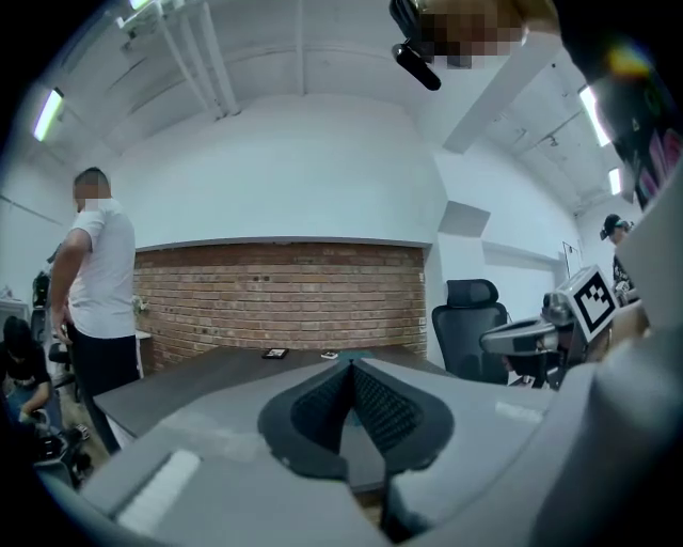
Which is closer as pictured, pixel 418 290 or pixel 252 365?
pixel 252 365

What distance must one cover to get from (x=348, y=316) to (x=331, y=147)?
1.170 m

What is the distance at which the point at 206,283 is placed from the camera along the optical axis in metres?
0.895

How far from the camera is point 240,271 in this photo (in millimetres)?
934

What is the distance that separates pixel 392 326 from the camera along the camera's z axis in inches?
38.73

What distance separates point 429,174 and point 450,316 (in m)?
0.907

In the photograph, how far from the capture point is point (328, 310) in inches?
37.74

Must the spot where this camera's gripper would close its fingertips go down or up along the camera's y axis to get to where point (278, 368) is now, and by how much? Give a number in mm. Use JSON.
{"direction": "down", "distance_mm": 365}

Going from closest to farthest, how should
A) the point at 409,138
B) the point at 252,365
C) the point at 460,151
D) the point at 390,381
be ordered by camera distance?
the point at 390,381 → the point at 252,365 → the point at 460,151 → the point at 409,138

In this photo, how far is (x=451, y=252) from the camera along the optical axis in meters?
0.890

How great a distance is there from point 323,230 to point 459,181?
90.8 cm

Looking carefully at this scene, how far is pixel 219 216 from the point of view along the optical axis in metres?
0.836

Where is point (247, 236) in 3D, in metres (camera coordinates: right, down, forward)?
(-0.568, -0.231, 0.838)

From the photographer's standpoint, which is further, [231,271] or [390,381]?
[231,271]

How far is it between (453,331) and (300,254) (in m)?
0.985

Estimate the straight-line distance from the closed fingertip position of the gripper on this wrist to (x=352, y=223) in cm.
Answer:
87.4

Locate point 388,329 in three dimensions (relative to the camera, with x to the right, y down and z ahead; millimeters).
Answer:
(282, 340, 979)

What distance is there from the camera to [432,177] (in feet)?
2.852

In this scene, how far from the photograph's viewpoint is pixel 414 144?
1028mm

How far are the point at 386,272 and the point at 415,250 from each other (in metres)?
0.278

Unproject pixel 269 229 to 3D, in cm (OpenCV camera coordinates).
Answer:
(-43.3, -27.2, 85.7)

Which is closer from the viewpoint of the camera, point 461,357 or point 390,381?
point 390,381

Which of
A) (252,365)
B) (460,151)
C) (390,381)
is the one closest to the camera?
(390,381)

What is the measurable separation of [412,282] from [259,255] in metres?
1.020

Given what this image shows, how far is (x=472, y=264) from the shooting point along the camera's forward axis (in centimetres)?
88.4

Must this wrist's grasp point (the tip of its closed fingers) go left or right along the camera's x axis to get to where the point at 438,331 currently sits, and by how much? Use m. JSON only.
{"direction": "right", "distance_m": 0.479}

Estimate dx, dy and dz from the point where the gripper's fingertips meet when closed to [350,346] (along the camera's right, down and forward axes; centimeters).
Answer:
(2.8, 37.9, 83.0)
